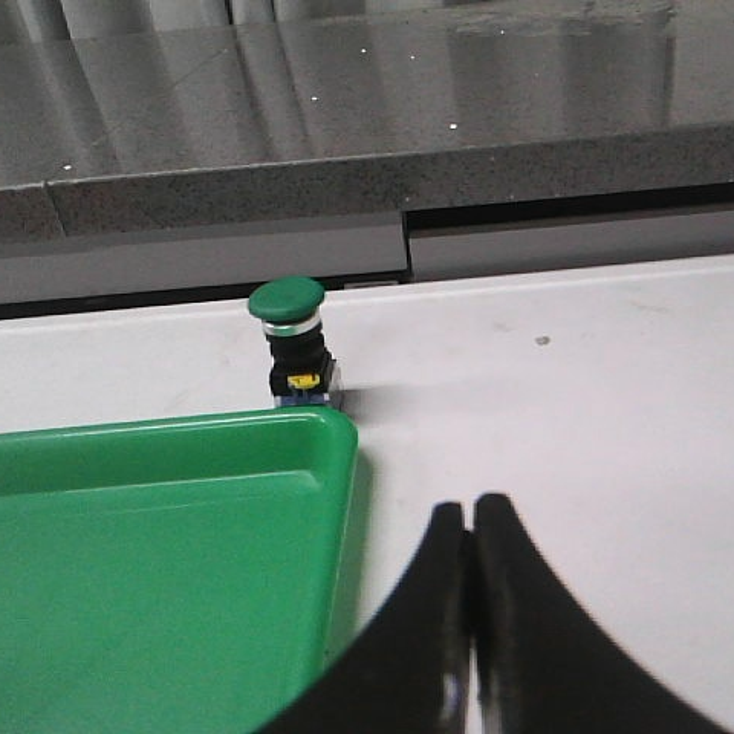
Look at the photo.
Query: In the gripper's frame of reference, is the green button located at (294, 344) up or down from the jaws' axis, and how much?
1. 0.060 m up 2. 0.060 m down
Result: 2
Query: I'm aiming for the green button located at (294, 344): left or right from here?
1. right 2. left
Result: 2
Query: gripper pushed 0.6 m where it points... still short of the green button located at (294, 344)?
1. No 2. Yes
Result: 1
